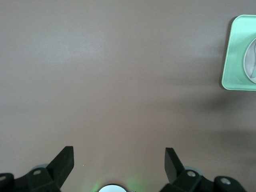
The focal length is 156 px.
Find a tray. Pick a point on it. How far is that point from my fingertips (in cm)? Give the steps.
Where the fingertips would meet: pixel (119, 156), depth ≈ 16.4 cm
Tray: pixel (236, 56), depth ≈ 57.4 cm
Ahead = object depth - fingertip depth = 57.4 - 16.4 = 41.0 cm
Right of the fingertips ≈ 41.0 cm
Down from the fingertips ≈ -21.7 cm
Straight-line distance = sqrt(ahead^2 + right^2 + down^2) = sqrt(41.0^2 + 41.0^2 + (-21.7)^2) = 61.9 cm
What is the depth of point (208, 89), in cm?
60.4
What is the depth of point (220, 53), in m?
0.574
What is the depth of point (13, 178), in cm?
10.8
